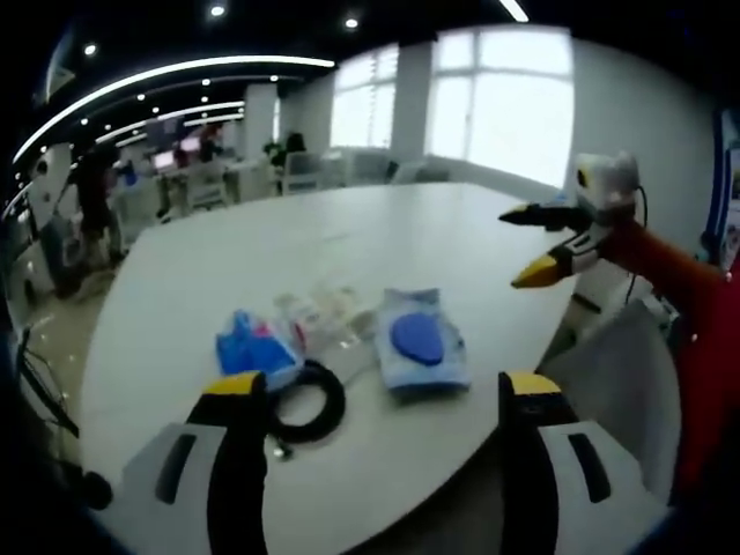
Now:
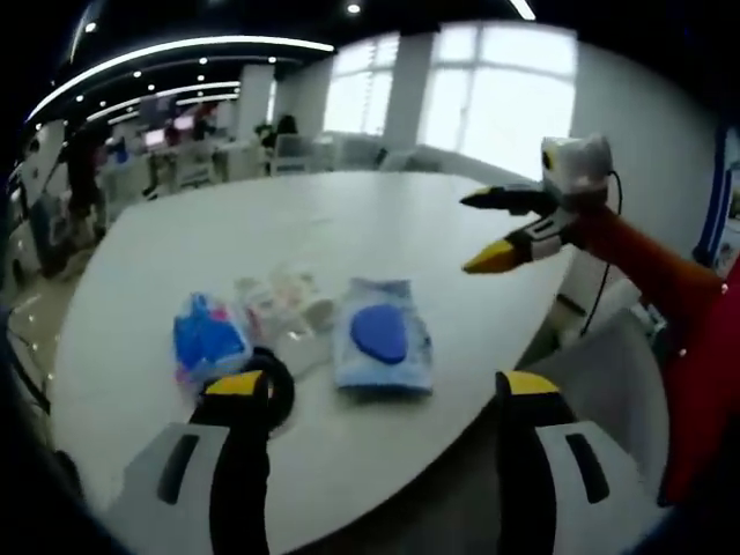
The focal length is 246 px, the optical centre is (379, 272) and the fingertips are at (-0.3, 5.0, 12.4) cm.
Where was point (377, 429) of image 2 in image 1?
[423, 425]
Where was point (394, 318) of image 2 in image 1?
[429, 324]
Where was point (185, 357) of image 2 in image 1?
[233, 373]
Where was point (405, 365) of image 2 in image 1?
[443, 365]
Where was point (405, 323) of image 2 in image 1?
[439, 328]
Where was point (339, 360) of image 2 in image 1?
[384, 364]
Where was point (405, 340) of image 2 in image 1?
[441, 343]
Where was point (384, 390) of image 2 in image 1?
[427, 388]
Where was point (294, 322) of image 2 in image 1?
[340, 332]
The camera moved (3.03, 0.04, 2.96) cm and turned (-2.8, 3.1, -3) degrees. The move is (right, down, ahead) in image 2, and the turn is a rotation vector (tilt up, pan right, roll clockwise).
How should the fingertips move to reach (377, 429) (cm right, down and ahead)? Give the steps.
Same point in image 1: (423, 425)
Lens distortion: too large to triangulate
Estimated depth ≈ 21.6 cm
Right of the camera ≈ -0.2 cm
Down from the camera ≈ 16.2 cm
Offset = (right, down, depth) − fingertips = (-0.2, 16.2, 21.6) − (-0.3, 5.0, 12.4) = (0.1, 11.2, 9.2) cm
Between the fingers? no
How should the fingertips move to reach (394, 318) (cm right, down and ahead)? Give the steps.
Same point in image 1: (429, 324)
Lens distortion: too large to triangulate
Estimated depth ≈ 35.2 cm
Right of the camera = (x − centre x) × depth / focal length = (394 − 379) × 35.2 / 246 = 2.1 cm
Down from the camera = (y − centre y) × depth / focal length = (318 − 272) × 35.2 / 246 = 6.6 cm
Offset = (right, down, depth) − fingertips = (2.1, 6.6, 35.2) − (-0.3, 5.0, 12.4) = (2.4, 1.6, 22.8) cm
Between the fingers? no
